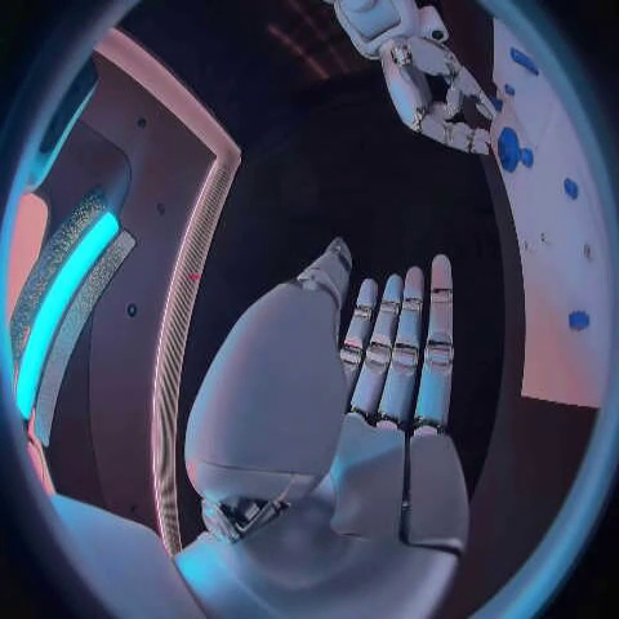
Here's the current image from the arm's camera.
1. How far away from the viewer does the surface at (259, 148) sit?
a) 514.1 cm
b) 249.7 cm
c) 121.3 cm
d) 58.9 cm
c) 121.3 cm
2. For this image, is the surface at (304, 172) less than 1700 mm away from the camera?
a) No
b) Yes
b) Yes
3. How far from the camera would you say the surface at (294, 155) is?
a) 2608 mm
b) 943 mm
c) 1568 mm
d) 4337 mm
b) 943 mm
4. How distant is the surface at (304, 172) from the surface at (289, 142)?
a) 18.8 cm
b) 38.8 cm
b) 38.8 cm
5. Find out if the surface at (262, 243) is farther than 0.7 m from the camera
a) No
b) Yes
b) Yes
